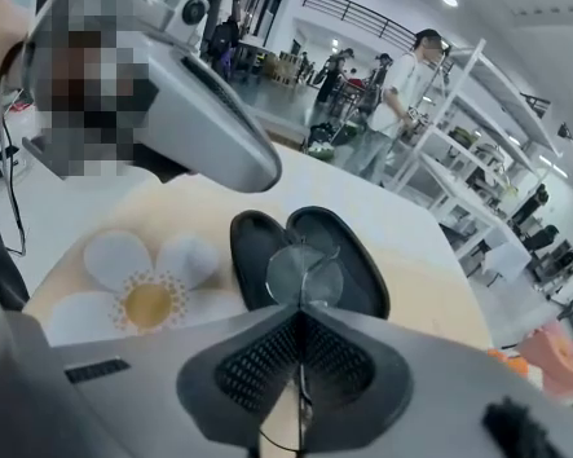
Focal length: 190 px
**Question:** What's the length of the vector from the white flower-shaped mat at x=140, y=291 to the spot at pixel x=150, y=256?
**Answer:** around 1.5 in

**Question:** What's the length of the vector from the spot at pixel x=171, y=106 to the spot at pixel x=443, y=225?
**Answer:** around 125.7 in

**Question:** What's the length of the vector from the spot at pixel x=455, y=179 to the spot at pixel x=339, y=150?
**Answer:** around 59.4 in

**Question:** What's the length of the vector from the spot at pixel x=437, y=298 to the spot at pixel x=459, y=251?
**Answer:** around 64.2 in

**Question:** How far does the white flower-shaped mat at x=140, y=291 lie from the point of view of this shot?
**Answer:** around 6.1 in

